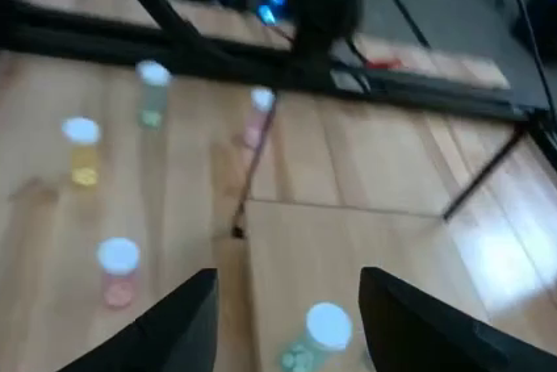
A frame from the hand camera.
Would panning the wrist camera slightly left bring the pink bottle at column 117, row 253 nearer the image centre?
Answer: yes
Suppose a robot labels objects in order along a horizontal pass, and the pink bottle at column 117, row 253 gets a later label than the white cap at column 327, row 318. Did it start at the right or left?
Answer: right
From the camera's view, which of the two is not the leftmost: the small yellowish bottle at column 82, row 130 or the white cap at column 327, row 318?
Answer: the white cap
